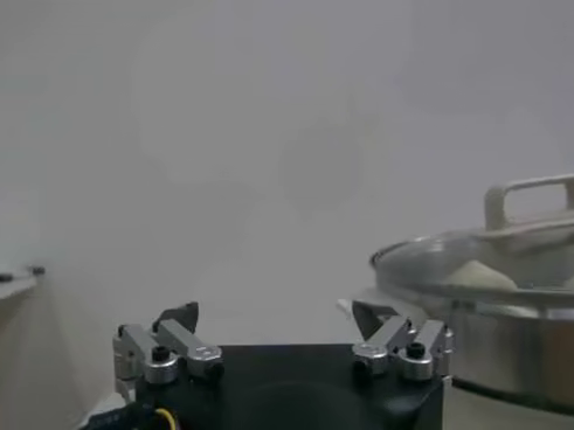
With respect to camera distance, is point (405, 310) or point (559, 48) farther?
point (559, 48)

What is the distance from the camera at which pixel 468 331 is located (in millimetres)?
258

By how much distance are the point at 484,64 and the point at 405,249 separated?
0.427 metres

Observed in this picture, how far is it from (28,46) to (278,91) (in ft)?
1.410

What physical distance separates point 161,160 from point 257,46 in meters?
0.253

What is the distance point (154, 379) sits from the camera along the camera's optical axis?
14.4 centimetres

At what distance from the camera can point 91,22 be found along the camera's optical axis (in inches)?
24.42

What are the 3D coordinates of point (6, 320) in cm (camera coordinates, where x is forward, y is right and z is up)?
(62.0, -48.5, -18.3)

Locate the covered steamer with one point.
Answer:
(533, 338)

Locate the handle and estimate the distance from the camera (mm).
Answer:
(537,200), 705 mm

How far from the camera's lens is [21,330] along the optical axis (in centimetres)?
62.3

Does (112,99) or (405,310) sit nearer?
(405,310)

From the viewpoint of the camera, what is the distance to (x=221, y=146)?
648mm

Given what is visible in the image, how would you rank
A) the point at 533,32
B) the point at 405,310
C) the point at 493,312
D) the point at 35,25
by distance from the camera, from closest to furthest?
the point at 493,312 → the point at 405,310 → the point at 35,25 → the point at 533,32

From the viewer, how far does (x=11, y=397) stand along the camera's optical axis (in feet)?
2.047

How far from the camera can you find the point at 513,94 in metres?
0.692

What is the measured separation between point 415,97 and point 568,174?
0.975 feet

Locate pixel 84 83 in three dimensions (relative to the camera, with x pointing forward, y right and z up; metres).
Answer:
(0.623, -0.343, 0.223)

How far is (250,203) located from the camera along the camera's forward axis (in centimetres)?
65.6
